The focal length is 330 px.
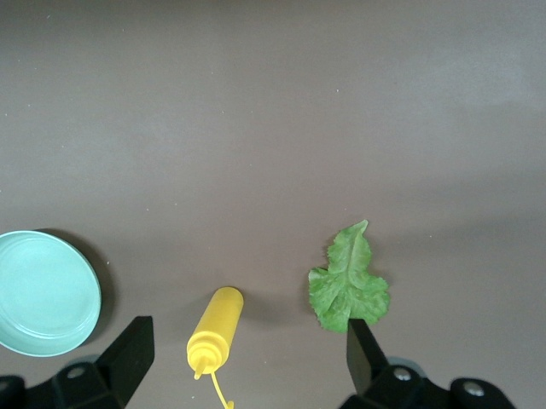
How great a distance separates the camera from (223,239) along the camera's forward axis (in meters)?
0.483

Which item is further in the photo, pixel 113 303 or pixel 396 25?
pixel 113 303

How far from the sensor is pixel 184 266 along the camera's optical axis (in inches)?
19.41

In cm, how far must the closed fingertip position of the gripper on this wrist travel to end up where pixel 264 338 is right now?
37.4

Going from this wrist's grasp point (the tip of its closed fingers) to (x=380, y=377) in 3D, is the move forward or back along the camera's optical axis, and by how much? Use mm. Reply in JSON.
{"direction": "back", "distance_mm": 60}

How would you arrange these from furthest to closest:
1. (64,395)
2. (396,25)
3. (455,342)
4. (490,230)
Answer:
(455,342) → (490,230) → (396,25) → (64,395)

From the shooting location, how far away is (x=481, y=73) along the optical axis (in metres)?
0.432

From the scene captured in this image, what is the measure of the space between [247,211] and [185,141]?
13.1 centimetres

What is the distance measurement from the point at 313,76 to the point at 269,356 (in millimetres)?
420

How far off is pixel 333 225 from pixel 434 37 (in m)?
0.283

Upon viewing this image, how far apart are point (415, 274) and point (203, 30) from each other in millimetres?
453

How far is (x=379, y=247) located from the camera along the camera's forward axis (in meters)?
0.477

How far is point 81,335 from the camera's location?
0.496m

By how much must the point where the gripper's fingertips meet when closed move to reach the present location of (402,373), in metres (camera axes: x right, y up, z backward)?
(0.051, 0.007, 0.061)

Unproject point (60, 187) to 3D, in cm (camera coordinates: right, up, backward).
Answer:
(-31.6, 2.6, -48.1)

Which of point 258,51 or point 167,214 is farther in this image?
point 167,214

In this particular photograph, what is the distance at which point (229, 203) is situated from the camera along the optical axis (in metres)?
0.474

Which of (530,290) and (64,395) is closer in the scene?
(64,395)

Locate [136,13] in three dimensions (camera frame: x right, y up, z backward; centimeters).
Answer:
(-18.6, 25.8, -43.7)

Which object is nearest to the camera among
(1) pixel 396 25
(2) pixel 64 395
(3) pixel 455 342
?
(2) pixel 64 395

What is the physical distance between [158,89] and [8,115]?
22.3 centimetres

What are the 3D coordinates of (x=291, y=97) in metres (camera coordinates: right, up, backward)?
(0.022, 0.147, -0.447)

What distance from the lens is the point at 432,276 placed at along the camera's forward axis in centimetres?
48.0

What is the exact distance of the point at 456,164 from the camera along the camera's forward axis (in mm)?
452

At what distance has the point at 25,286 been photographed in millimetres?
503

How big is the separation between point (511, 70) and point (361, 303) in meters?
0.375

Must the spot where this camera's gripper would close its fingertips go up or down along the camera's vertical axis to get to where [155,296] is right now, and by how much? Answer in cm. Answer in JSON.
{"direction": "down", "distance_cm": 8.0}
